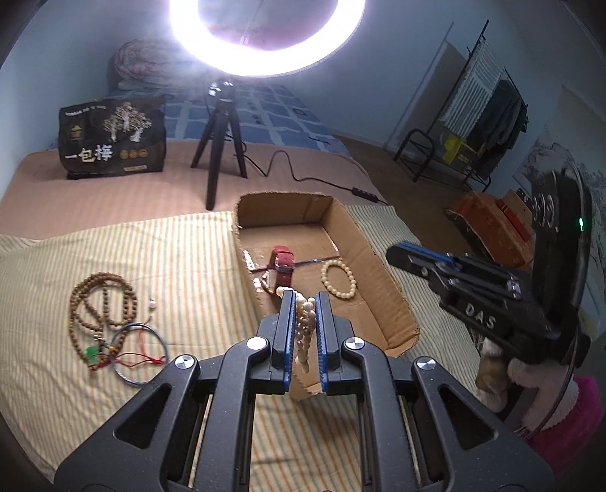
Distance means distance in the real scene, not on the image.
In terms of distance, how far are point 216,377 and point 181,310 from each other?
0.209m

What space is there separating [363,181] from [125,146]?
572 millimetres

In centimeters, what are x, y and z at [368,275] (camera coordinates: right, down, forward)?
(9.3, 5.2, 32.5)

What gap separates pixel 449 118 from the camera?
1.427 m

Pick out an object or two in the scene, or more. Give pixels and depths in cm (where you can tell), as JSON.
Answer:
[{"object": "cardboard box", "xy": [383, 288], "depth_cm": 30.4}, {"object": "loose pearl", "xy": [152, 304], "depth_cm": 22.1}, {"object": "striped cloth", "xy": [182, 265], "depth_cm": 27.2}, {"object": "thin bangle", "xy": [140, 352]}, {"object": "pearl strand", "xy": [305, 326]}, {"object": "wooden bead necklace", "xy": [100, 303]}]

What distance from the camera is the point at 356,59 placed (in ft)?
4.310

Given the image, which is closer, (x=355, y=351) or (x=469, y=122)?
(x=355, y=351)

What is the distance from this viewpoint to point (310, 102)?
153.0 cm

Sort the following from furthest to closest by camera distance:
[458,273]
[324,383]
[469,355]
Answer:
1. [469,355]
2. [458,273]
3. [324,383]

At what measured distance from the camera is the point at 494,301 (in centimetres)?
9.4

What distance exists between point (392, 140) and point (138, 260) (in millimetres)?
2261

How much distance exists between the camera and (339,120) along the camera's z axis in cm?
172.1

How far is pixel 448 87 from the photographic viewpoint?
158.6 centimetres

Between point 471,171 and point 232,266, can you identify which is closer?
point 232,266

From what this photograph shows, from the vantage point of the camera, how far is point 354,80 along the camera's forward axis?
4.780ft

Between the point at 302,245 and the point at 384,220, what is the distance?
23.3cm

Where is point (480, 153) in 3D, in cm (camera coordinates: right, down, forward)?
(180.3, -87.6, 176.3)

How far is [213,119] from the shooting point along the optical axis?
1.074 ft
